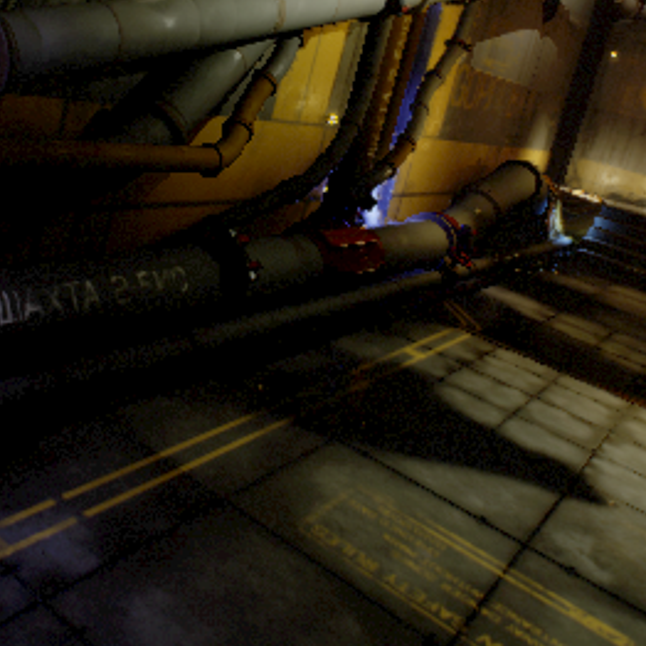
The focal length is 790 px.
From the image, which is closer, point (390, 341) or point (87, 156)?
point (87, 156)

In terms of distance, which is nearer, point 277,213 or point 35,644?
point 35,644

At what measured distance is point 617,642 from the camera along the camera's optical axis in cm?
542

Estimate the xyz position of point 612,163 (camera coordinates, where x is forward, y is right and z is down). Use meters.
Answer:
(20.85, 7.30, -4.25)

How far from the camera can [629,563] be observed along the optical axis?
6.34 metres

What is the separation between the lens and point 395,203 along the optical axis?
13822 millimetres

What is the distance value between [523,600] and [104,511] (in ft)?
8.48

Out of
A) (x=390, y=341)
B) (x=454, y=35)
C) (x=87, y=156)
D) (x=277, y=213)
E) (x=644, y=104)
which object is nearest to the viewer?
(x=87, y=156)

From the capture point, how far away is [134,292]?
6583mm

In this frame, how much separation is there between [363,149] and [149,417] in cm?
665

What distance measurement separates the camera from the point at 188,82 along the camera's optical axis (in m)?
7.00

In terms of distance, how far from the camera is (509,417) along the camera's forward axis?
821 cm

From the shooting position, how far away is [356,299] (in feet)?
31.2

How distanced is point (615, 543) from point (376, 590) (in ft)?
7.54

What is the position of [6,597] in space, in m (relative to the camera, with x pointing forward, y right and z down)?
(4.04, -1.55, 1.27)

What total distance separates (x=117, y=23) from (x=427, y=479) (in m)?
4.11

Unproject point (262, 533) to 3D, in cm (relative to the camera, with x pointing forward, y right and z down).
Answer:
(521, -41, 120)

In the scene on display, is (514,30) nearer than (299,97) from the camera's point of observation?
No

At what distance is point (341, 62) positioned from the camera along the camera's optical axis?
10.4 meters

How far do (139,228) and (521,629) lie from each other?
5.03 metres

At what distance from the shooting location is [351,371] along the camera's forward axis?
8.11 meters

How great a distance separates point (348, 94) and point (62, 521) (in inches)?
309

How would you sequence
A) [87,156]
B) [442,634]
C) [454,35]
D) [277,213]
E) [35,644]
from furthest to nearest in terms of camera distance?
[454,35] > [277,213] > [87,156] > [442,634] > [35,644]
